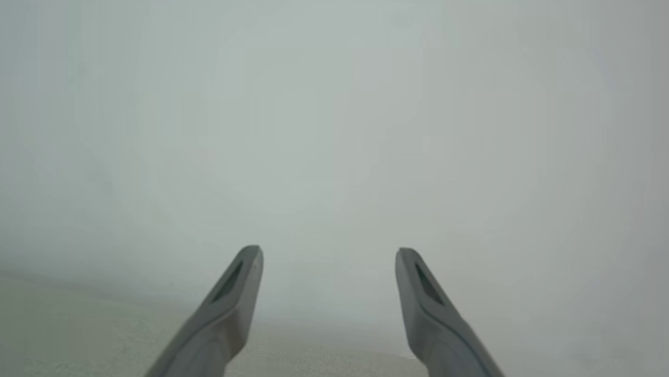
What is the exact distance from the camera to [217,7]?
43.2 centimetres

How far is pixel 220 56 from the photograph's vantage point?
450 mm

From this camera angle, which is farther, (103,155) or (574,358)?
(574,358)

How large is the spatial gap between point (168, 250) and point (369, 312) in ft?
1.16

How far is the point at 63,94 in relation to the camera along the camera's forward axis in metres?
0.47

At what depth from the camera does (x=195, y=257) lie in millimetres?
553

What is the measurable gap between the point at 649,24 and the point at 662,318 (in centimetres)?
51.0

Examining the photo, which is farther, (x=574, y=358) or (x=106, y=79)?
(x=574, y=358)

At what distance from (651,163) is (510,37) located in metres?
0.29

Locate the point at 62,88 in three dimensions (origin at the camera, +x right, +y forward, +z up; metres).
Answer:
(-0.374, 0.465, 0.138)

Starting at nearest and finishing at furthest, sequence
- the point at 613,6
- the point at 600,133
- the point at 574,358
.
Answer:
the point at 613,6 < the point at 600,133 < the point at 574,358

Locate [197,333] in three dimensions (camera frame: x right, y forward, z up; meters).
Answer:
(-0.030, 0.073, -0.032)

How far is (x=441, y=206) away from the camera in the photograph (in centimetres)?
51.6

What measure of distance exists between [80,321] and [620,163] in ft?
2.39

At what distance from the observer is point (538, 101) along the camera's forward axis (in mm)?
464

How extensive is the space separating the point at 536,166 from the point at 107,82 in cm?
61.1

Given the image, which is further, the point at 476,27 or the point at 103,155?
the point at 103,155

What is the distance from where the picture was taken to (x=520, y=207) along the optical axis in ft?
1.69

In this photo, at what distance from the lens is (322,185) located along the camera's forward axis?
50.7 cm

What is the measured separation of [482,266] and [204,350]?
0.56 m

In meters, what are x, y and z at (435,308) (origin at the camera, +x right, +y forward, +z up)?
(0.025, 0.083, -0.030)

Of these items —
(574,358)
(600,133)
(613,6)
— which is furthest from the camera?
(574,358)

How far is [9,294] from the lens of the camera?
36.1cm
